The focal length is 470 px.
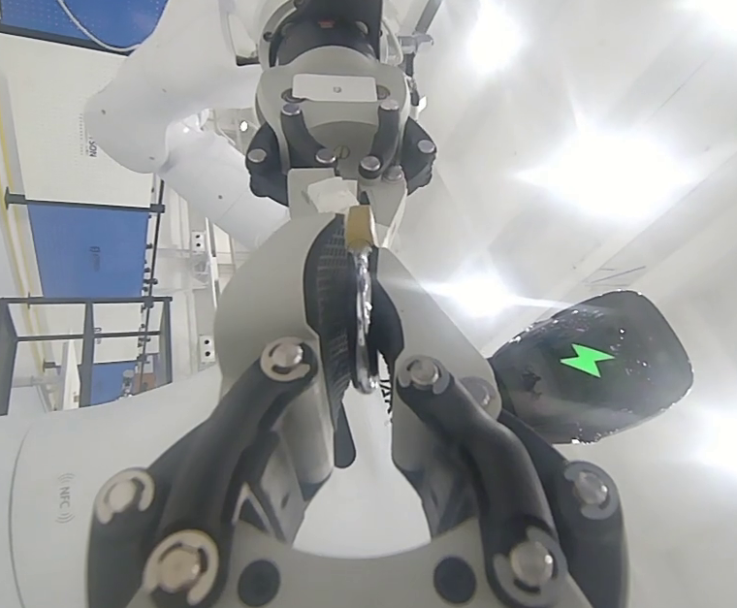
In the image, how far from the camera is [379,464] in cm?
41.0

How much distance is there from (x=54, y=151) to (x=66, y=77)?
67.1 centimetres

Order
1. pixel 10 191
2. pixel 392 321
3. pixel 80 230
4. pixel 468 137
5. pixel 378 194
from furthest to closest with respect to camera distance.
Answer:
pixel 468 137 → pixel 80 230 → pixel 10 191 → pixel 378 194 → pixel 392 321

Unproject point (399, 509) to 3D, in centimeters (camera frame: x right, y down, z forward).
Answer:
(2.6, 17.4, 40.6)

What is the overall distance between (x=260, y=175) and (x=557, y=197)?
15.662 ft

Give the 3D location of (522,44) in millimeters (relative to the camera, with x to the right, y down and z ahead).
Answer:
(1526, -2569, 4337)

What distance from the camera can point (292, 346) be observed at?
0.090 m

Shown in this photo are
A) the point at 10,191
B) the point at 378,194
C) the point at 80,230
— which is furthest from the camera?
the point at 80,230

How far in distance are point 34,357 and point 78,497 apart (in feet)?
13.712

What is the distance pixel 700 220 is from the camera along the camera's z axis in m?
3.689

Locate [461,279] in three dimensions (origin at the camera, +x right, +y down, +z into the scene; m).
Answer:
(1.120, -0.296, 5.604)

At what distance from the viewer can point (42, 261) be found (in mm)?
4066

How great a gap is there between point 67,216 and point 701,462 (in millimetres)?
5581

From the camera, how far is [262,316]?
10.4 centimetres

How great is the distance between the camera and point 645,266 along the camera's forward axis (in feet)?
13.458

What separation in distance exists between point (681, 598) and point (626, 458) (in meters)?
1.047

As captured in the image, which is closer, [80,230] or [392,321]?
[392,321]

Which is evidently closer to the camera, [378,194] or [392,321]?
[392,321]

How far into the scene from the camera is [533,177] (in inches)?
181.27

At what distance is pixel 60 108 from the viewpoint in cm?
319.2

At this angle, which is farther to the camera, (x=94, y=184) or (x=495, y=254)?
(x=495, y=254)

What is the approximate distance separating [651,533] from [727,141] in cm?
317.1

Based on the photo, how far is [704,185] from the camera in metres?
3.606
